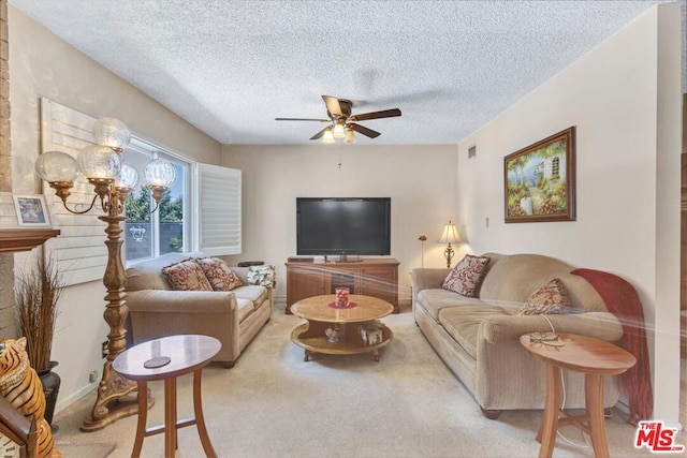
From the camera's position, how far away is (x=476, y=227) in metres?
3.98

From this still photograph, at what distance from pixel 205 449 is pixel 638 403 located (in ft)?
8.05

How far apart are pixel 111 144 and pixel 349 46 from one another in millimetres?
1669

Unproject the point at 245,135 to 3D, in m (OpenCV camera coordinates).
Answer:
(-1.37, -1.30, 4.09)

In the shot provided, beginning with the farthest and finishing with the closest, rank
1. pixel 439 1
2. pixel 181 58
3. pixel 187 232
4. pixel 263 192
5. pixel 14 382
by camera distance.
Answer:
pixel 263 192 > pixel 187 232 > pixel 181 58 > pixel 439 1 > pixel 14 382

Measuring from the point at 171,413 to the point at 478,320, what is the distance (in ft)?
6.85

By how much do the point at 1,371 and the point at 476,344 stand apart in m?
2.33

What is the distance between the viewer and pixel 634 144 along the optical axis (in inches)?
71.5

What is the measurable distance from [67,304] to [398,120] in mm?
3474

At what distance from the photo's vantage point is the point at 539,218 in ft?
8.73

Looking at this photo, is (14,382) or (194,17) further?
(194,17)

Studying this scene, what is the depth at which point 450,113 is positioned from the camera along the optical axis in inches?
130

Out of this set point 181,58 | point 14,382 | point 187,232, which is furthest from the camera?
point 187,232

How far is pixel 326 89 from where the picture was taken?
2.70m

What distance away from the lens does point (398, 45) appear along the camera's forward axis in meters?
2.05

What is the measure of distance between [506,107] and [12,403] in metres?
4.15

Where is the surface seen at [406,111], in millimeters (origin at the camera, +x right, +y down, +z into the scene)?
(690, -1298, 3221)

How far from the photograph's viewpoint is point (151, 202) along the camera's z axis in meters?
3.27

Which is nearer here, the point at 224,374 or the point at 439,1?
the point at 439,1

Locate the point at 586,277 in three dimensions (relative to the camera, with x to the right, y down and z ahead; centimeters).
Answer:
(170, 34, 205)

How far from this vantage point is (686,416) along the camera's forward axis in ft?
5.68

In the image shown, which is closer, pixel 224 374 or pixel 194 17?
pixel 194 17

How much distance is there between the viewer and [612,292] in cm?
185
